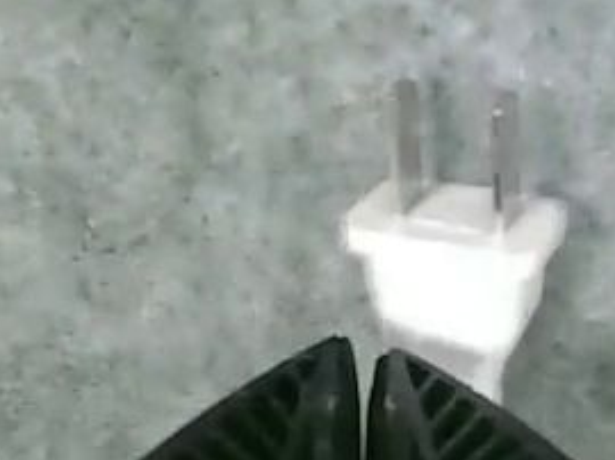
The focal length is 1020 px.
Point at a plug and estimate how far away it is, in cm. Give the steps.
Position in the image: (458, 265)
Edges: (362, 197), (547, 261)
Size in the image = √((547 − 362)² + (261 − 197)²) = 196 px
Real size ≈ 2.5 cm
Depth = focal length × real size / size in the image = 1020 × 2.5 / 196 = 13.0 cm
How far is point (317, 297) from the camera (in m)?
0.141
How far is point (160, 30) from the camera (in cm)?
12.7
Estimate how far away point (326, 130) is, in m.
0.129
